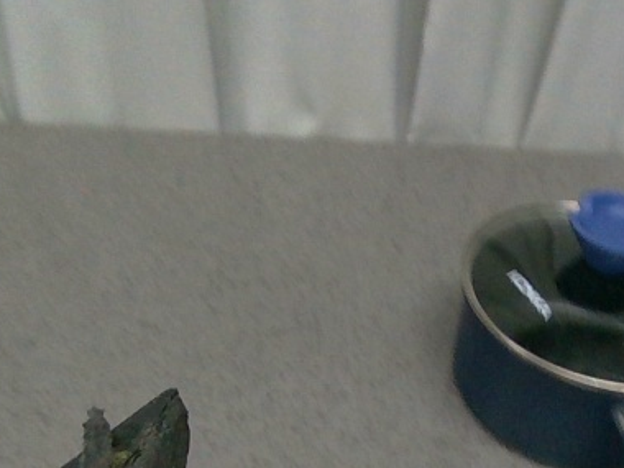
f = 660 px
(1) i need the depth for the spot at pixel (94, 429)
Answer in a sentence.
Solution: The depth of the spot at pixel (94, 429) is 0.095 m.
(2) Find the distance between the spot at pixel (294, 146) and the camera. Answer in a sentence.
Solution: The picture puts the spot at pixel (294, 146) at a depth of 0.698 m.
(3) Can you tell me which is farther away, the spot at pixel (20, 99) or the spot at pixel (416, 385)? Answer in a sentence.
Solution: Between the spot at pixel (20, 99) and the spot at pixel (416, 385), the one lying at greater depth is the spot at pixel (20, 99).
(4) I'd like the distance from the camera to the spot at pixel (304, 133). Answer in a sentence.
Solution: Looking through the camera, the spot at pixel (304, 133) is about 0.717 m away.
